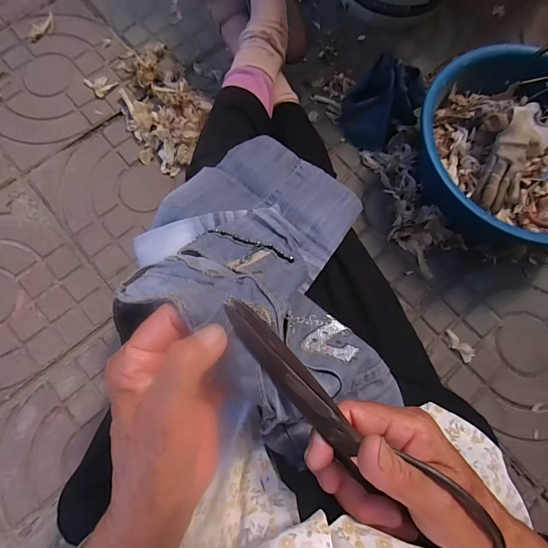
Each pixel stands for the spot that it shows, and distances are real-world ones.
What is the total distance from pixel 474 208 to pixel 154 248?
0.437 meters

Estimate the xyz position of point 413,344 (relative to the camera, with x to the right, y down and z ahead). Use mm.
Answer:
(142, 72, 375)

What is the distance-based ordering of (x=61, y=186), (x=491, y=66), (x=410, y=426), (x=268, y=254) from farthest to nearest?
(x=61, y=186) → (x=491, y=66) → (x=268, y=254) → (x=410, y=426)

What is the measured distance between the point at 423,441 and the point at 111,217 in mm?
598

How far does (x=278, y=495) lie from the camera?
0.827ft

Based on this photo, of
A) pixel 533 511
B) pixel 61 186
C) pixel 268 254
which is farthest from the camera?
pixel 61 186

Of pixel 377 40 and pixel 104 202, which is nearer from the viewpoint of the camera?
pixel 104 202

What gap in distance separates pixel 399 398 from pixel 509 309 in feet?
1.355

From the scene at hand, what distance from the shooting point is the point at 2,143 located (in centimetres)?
66.7

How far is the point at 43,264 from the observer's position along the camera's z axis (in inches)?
24.16

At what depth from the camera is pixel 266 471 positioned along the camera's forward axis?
0.269 metres

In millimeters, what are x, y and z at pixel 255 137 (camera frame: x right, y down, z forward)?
(-25, -183, 493)

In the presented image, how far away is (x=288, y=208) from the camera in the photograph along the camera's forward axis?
444 mm

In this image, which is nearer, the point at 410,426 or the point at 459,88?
the point at 410,426

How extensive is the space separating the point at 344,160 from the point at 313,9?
0.356 metres

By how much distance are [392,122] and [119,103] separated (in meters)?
0.503

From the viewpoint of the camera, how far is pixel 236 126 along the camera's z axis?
48.7 cm

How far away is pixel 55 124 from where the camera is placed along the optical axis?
0.681 metres

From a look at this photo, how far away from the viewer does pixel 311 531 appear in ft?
0.619

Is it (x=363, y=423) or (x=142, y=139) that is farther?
(x=142, y=139)

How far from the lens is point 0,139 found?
670mm

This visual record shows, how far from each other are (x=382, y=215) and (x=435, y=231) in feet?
0.300

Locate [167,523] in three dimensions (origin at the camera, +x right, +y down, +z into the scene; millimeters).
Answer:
(-54, 127, 187)
